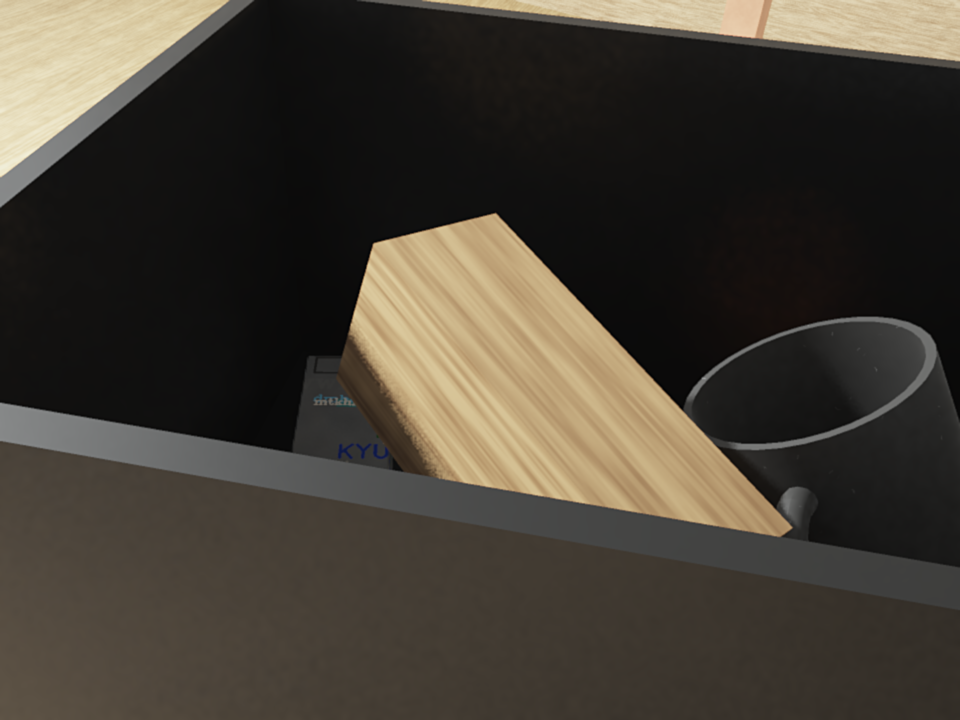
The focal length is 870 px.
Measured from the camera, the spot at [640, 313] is 480 mm away.
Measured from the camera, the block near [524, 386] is 251 mm away.
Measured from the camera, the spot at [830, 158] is 407 mm away.
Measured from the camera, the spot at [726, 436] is 327 mm away.
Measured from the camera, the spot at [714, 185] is 425 mm away.
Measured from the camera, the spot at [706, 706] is 193 mm away.
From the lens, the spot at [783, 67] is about 385 mm away.
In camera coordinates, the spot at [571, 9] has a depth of 3847 mm.
